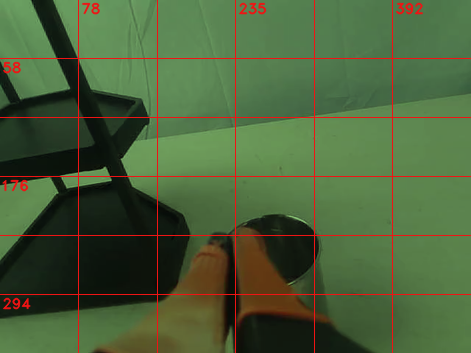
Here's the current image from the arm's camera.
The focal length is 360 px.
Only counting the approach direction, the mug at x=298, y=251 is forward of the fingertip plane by 165 millimetres.
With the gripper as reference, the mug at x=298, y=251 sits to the right.
